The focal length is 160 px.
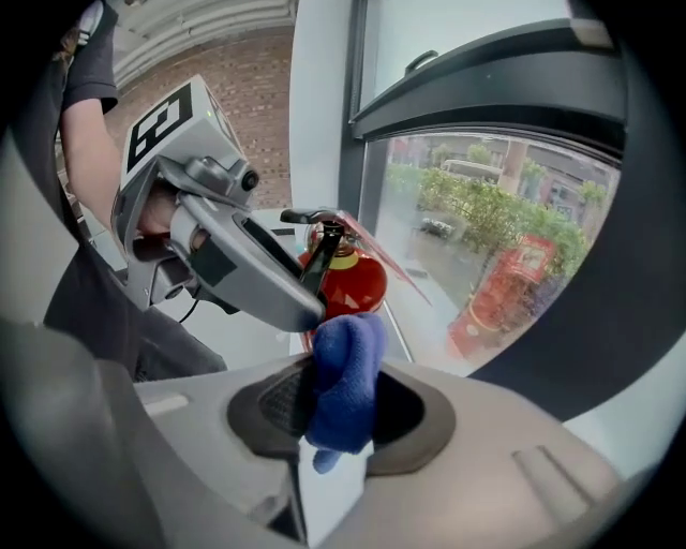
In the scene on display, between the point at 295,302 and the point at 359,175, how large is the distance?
85.5 centimetres

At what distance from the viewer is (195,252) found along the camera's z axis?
0.062m

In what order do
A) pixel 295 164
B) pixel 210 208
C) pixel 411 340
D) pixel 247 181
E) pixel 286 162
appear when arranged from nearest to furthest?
1. pixel 210 208
2. pixel 247 181
3. pixel 411 340
4. pixel 295 164
5. pixel 286 162

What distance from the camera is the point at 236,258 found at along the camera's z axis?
6.5 centimetres

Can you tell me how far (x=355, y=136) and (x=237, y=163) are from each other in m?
0.729

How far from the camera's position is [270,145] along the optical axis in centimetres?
137.4

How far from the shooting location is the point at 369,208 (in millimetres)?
856

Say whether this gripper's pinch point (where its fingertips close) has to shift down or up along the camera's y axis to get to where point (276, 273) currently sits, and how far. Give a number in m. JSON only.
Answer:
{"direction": "up", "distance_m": 0.054}

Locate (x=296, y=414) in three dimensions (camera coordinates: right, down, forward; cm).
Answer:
(-2.6, 7.4, 6.8)

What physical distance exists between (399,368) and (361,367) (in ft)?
0.076

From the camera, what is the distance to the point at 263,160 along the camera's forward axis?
1.462 m

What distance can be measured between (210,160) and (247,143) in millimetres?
2062

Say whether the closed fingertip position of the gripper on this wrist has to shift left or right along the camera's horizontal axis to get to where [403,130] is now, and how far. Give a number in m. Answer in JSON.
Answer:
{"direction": "right", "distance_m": 0.163}

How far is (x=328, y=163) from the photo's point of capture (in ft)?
2.367

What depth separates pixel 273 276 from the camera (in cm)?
7.4

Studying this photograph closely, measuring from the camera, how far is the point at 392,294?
25.95 inches

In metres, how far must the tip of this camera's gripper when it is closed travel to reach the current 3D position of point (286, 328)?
0.041

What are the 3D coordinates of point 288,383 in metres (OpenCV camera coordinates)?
(-0.027, 0.052, 0.066)

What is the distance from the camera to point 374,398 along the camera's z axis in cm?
6.2

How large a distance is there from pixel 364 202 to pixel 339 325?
2.835 feet

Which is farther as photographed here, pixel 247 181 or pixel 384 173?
pixel 384 173

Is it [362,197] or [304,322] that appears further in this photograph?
[362,197]

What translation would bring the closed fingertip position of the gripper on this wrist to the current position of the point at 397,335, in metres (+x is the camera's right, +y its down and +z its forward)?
(0.182, 0.147, 0.400)

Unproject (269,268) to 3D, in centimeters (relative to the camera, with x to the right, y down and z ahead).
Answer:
(-3.7, -0.3, 7.5)

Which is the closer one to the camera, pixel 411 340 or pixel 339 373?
pixel 339 373

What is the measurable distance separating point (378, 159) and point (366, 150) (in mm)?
76

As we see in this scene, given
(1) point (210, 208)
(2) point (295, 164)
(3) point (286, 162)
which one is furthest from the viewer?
(3) point (286, 162)
